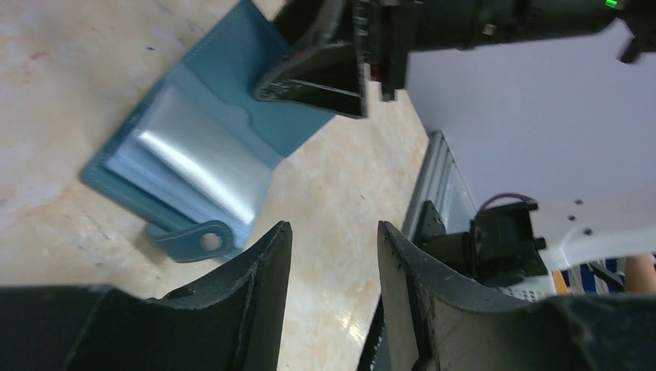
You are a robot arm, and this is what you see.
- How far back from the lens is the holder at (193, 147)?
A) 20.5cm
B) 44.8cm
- A)
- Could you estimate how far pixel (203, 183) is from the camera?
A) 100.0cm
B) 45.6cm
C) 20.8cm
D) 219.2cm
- C)
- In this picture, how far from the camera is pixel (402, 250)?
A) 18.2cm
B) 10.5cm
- B)
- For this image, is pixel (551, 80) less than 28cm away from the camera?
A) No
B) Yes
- A)
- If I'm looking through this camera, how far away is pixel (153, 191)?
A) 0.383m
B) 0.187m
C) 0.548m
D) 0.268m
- B)
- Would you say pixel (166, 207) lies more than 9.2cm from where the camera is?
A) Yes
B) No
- A)
